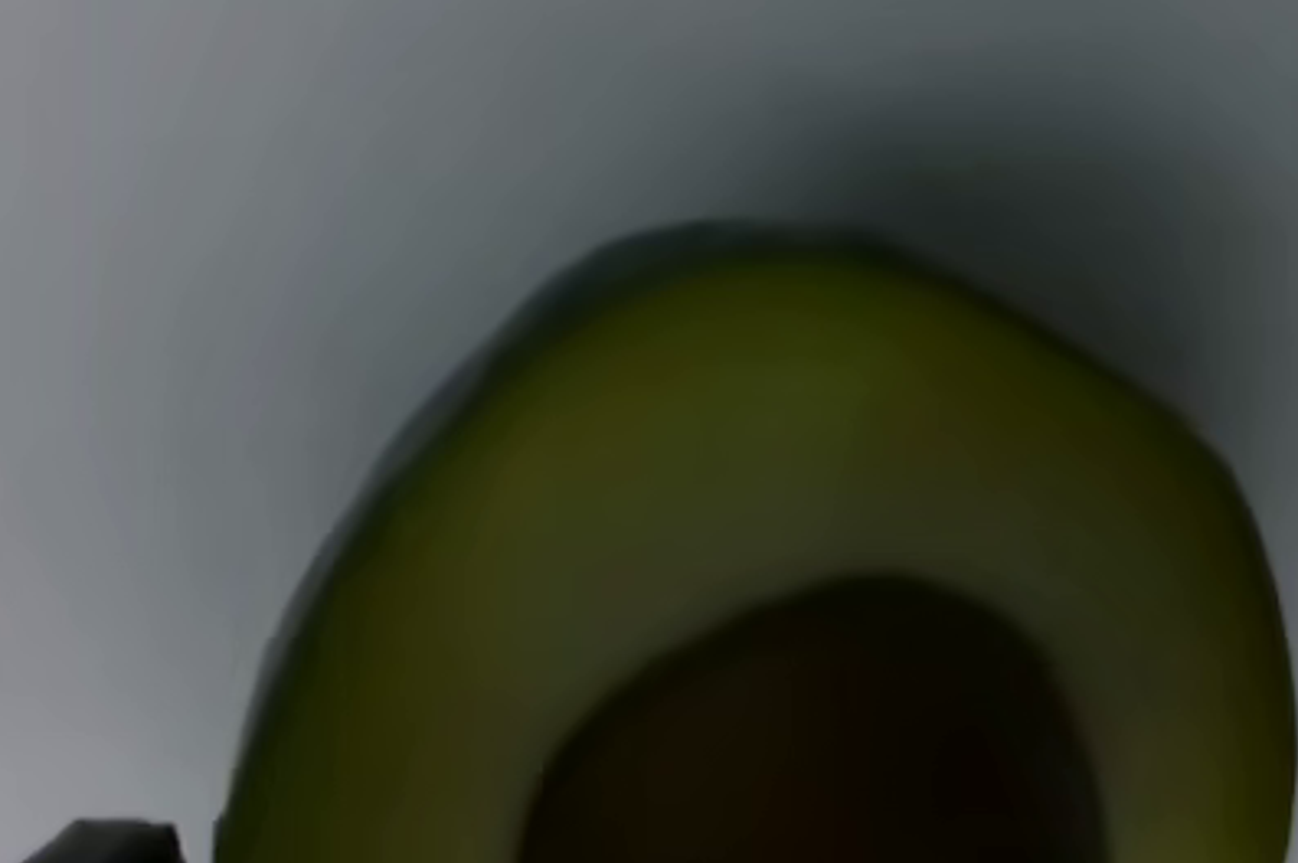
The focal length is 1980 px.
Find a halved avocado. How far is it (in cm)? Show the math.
Location: (766, 737)
Edge pixels: (263, 694), (1289, 694)
Apparent size = 1289 - 263 = 1026 px
Real size ≈ 5.9 cm
Depth = focal length · real size / apparent size = 1980 · 5.9 / 1026 = 11.4 cm
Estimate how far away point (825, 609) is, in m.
0.105
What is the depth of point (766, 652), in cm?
10.5
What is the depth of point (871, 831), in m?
0.104
